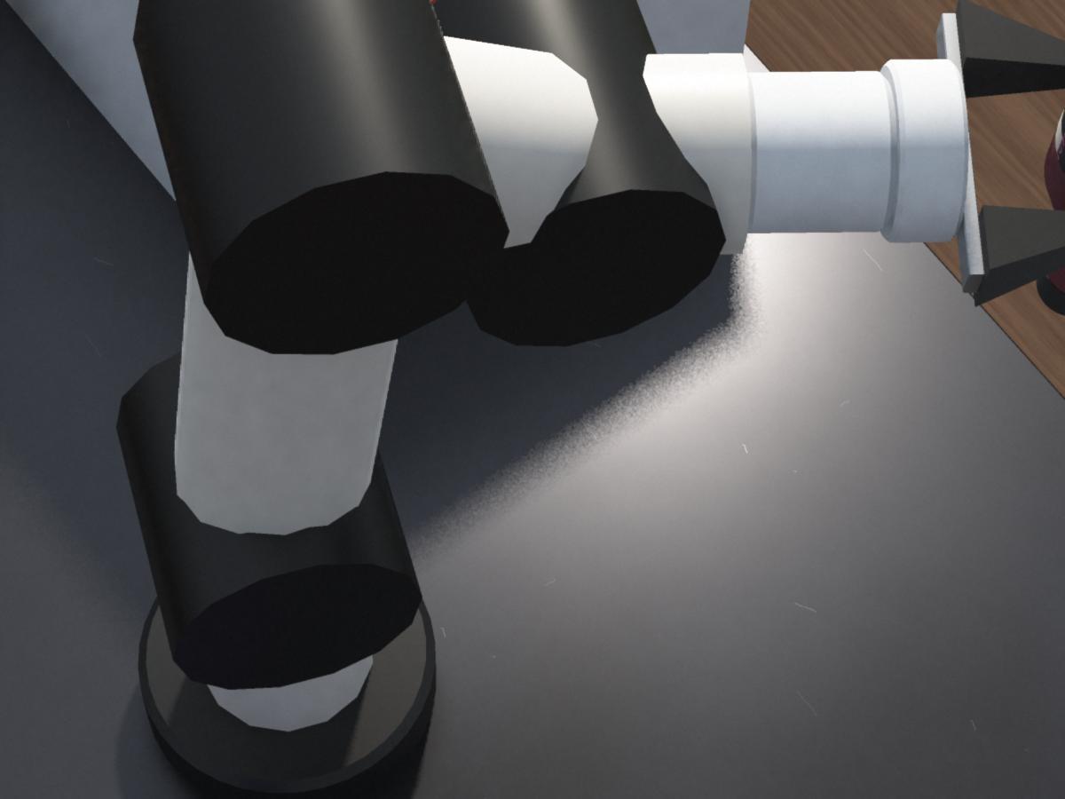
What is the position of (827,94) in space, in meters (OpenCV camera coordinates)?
(0.110, -0.114, 1.059)

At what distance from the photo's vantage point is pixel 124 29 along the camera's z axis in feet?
4.342

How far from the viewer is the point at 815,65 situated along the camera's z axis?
7.932ft

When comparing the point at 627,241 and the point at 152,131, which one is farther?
the point at 152,131

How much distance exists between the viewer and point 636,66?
1051 millimetres

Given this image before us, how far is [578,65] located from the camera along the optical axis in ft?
3.406

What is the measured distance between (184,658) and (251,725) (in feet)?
0.440

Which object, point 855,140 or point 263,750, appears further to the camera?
point 263,750

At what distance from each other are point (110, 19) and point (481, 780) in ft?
1.305

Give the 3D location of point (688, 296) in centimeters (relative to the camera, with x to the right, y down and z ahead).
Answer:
(7.6, -5.0, 138.9)

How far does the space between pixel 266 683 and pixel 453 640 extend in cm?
16.4

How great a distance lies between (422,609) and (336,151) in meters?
0.432

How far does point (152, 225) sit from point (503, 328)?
1.269ft

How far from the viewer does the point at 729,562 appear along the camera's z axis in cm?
131.5

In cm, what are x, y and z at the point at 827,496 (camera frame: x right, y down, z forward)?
(13.9, 4.6, 133.3)

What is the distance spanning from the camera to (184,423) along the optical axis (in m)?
1.054

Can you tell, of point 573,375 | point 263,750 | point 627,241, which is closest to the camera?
point 627,241

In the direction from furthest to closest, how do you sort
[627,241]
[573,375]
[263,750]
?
[573,375], [263,750], [627,241]

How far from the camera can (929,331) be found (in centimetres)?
138.1

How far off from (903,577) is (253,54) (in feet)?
1.748

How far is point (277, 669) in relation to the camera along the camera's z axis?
1.137m

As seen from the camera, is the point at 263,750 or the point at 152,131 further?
the point at 152,131

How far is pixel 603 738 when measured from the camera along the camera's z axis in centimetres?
127.0
